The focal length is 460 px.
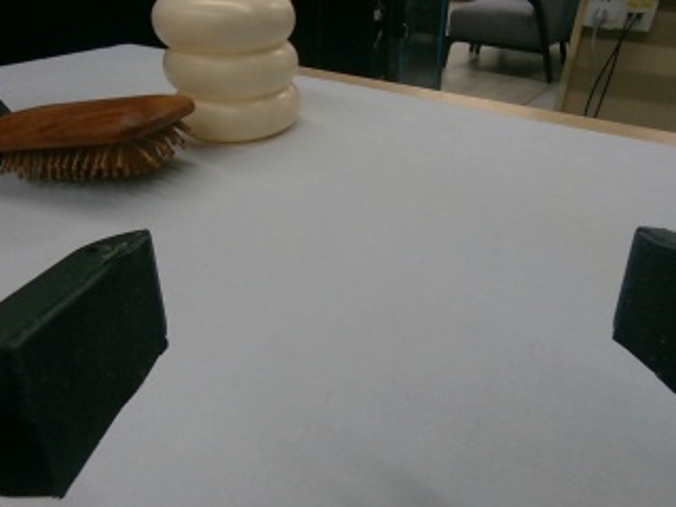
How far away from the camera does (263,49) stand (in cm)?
33.3

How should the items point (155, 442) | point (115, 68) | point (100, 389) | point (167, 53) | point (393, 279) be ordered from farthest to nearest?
point (115, 68), point (167, 53), point (393, 279), point (155, 442), point (100, 389)

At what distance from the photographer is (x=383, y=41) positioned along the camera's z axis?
5.455ft

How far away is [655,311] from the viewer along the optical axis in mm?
80

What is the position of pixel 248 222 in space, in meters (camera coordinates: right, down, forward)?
(-0.050, -0.017, 0.263)

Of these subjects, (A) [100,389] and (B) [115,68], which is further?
(B) [115,68]

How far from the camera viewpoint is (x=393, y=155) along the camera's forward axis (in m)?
0.338

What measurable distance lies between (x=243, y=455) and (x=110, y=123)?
0.210m

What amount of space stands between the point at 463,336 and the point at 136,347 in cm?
13.5

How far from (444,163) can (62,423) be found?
29.8 centimetres

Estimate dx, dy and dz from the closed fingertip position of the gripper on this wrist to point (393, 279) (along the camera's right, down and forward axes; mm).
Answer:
(13, 6, 105)

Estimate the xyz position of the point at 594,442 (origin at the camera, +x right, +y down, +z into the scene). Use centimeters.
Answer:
(8.2, 6.1, 14.3)

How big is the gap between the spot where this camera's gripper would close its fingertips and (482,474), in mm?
72

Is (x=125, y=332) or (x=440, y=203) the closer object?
(x=125, y=332)

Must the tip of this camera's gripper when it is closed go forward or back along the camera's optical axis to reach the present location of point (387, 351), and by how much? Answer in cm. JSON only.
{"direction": "forward", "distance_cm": 6.7}

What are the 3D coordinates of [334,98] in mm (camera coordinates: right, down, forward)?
(-2, -155, 459)

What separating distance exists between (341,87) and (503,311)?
0.360m

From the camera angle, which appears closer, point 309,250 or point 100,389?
point 100,389

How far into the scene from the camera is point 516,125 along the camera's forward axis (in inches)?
15.25

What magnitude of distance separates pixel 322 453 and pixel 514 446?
0.061m

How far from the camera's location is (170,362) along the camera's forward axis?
179 millimetres

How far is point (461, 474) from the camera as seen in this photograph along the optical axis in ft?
0.448

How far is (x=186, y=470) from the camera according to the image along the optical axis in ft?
0.465

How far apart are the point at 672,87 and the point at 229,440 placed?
5.037 ft

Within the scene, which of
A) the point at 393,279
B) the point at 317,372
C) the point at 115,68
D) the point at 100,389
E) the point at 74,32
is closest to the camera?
the point at 100,389

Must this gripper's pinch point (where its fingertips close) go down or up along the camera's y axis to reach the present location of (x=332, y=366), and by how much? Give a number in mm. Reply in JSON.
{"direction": "down", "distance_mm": 36}

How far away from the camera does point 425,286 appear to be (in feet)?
0.697
